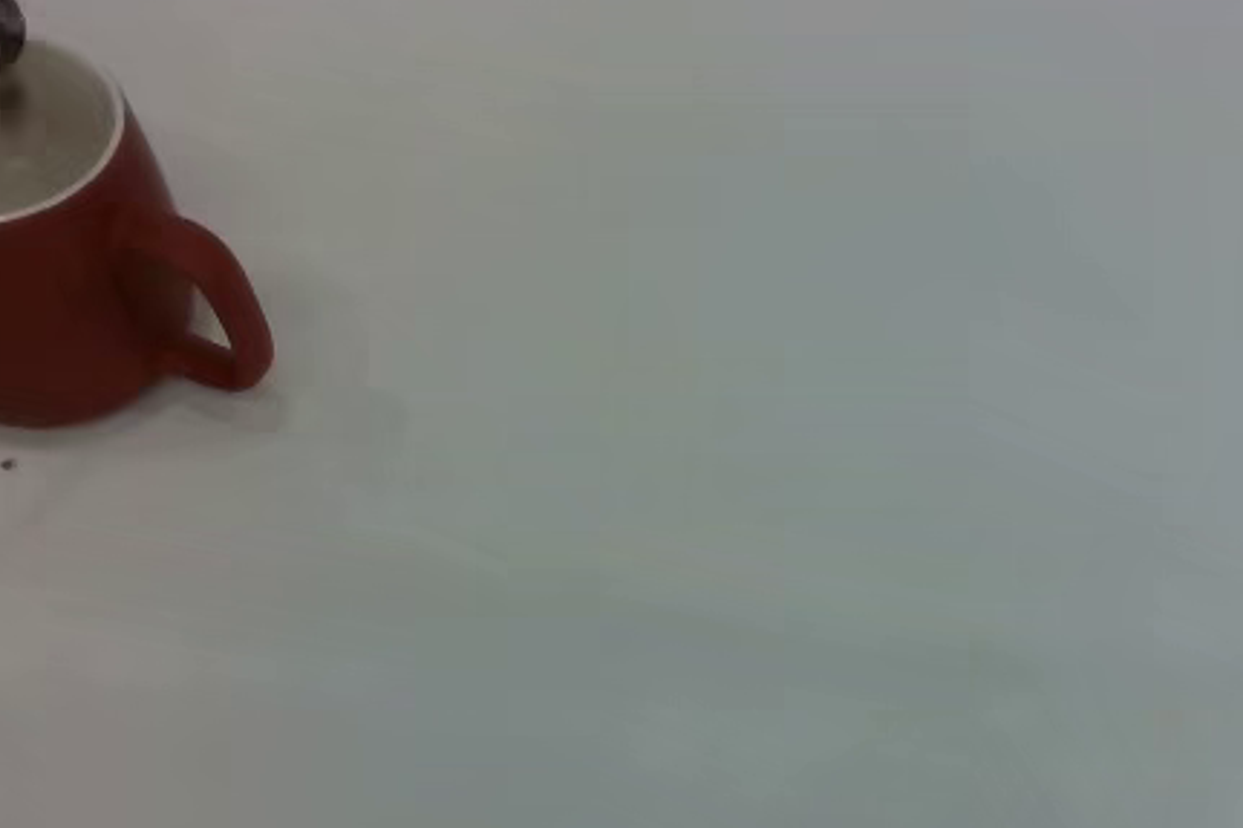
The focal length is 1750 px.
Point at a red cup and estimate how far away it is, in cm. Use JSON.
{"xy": [7, 304], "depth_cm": 48.9}
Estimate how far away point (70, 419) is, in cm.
53.7
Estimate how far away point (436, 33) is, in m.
0.64
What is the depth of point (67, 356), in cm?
51.4
